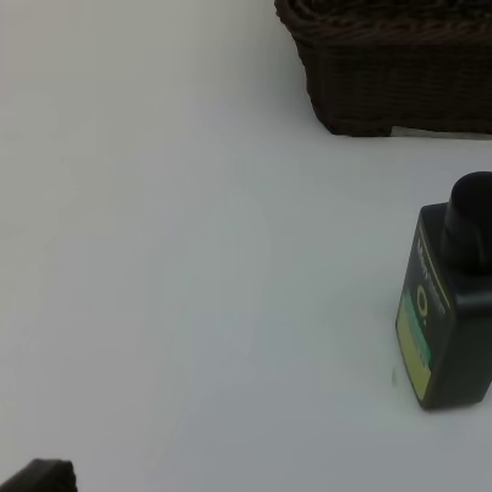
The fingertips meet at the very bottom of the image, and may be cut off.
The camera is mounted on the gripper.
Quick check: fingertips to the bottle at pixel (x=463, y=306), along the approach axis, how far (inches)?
7.8in
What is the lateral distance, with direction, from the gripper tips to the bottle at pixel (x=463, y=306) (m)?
right by 0.070m
